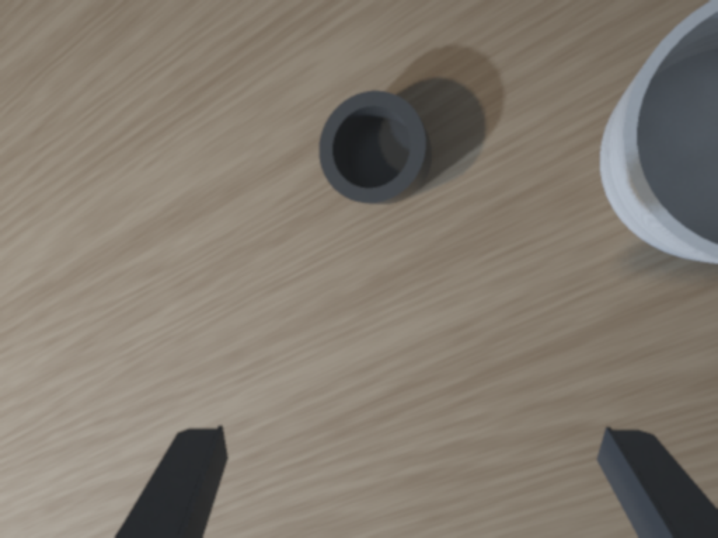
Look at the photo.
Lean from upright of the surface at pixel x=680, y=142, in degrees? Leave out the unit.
90
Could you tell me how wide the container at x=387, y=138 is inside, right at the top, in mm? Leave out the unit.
23
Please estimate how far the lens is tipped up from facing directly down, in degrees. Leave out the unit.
18
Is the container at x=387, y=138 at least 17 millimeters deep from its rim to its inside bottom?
no
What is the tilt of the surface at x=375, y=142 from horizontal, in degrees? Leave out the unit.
0
